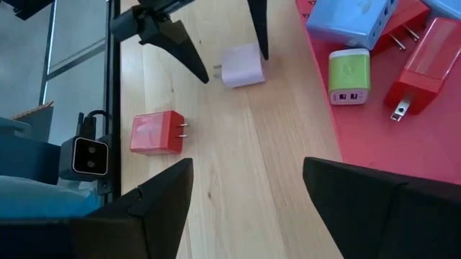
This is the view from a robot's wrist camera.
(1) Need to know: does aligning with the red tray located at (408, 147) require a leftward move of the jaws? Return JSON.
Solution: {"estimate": false}
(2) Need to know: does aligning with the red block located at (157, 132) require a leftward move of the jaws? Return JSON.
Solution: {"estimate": true}
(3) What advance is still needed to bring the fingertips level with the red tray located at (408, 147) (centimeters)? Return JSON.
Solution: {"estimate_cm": 8}
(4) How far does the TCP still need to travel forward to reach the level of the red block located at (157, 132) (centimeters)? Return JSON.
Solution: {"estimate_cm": 15}
